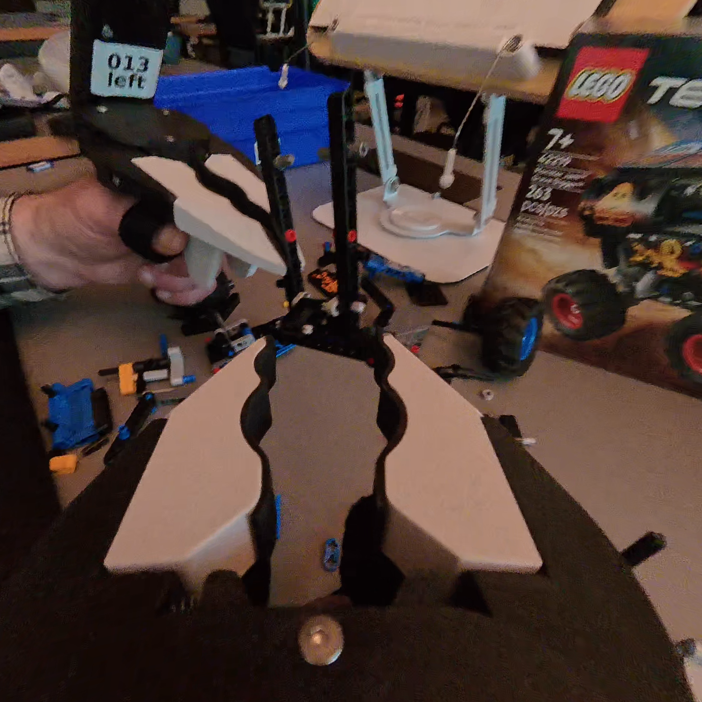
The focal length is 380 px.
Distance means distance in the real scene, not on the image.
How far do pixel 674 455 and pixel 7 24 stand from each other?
7.796 feet

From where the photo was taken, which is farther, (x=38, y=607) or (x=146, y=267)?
(x=146, y=267)

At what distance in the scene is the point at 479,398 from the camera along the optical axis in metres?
0.281

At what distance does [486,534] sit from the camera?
6.7 cm

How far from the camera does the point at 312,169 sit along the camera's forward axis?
0.622 meters

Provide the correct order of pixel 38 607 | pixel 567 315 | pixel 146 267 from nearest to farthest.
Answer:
pixel 38 607 < pixel 146 267 < pixel 567 315

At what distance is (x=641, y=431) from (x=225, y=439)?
11.26 inches

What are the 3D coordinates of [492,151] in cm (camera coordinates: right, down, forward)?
(12.7, -18.4, 37.9)

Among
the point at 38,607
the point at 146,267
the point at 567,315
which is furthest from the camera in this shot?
the point at 567,315

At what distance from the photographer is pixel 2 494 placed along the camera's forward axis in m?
0.182

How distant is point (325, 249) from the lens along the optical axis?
1.311ft

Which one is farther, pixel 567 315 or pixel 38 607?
pixel 567 315

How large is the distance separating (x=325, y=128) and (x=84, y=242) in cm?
47.0

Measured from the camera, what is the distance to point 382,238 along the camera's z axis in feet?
1.476

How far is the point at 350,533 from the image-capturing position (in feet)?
0.656

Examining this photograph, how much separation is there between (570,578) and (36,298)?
38.5cm

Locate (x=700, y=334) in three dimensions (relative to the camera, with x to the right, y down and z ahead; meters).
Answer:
(0.221, -0.010, 0.263)

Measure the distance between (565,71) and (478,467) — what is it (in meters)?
0.236

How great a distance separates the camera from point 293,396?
10.71 inches

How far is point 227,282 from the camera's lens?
343mm

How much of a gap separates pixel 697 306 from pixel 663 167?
0.296ft

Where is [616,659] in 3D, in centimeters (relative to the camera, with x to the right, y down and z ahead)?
(3.5, 4.1, 5.1)
